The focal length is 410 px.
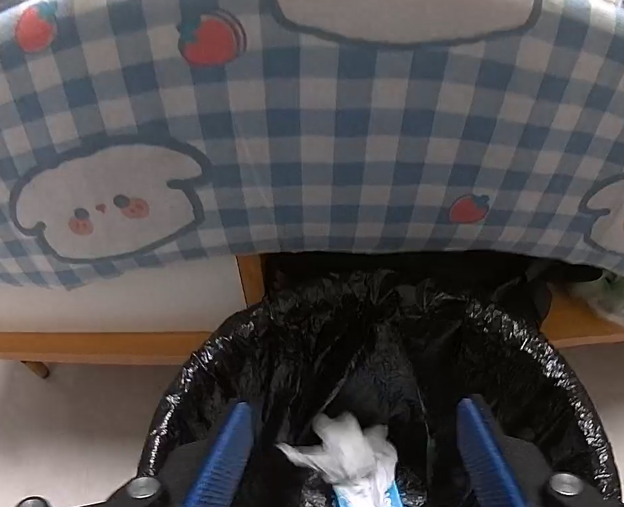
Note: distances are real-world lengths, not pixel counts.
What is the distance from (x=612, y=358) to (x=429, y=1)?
1.995ft

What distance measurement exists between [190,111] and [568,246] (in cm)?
24.0

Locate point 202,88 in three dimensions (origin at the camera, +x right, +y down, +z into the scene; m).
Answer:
(-0.047, -0.070, 0.160)

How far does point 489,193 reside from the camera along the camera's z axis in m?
0.21

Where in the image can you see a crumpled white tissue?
[349, 450]

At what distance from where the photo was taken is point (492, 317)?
9.81 inches

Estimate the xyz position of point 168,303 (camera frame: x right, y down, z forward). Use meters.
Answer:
(-0.120, 0.039, 0.327)

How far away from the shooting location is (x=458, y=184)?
20.3 cm

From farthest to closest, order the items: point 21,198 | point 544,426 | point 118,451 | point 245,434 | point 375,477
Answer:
point 118,451 → point 375,477 → point 544,426 → point 21,198 → point 245,434

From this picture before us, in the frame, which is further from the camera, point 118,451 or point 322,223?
point 118,451

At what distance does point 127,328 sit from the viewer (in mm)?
354

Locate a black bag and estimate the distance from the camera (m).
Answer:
(570,403), 0.210 m

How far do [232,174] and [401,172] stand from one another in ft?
0.27

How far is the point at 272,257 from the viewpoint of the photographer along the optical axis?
0.32m

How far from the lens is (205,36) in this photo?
14.2 centimetres

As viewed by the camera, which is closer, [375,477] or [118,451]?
[375,477]

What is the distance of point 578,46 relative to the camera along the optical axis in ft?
0.44

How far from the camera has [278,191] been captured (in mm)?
207

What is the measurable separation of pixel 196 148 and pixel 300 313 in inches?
5.00
